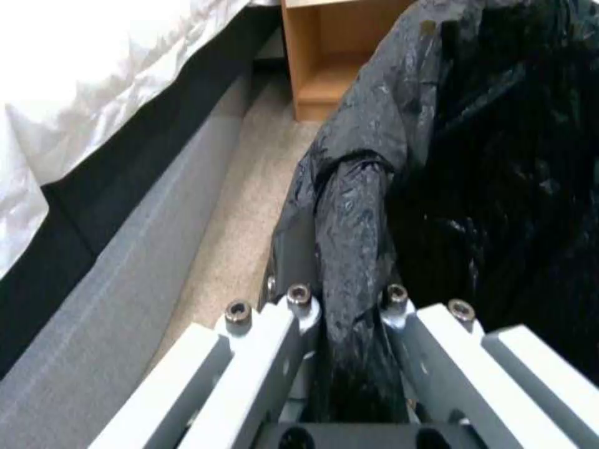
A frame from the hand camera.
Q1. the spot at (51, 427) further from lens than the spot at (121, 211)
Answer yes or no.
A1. No

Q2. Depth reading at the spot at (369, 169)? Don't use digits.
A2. Four inches

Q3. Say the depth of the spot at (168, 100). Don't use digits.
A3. Twenty-four inches

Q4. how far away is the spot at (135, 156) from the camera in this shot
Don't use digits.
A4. Twenty-one inches

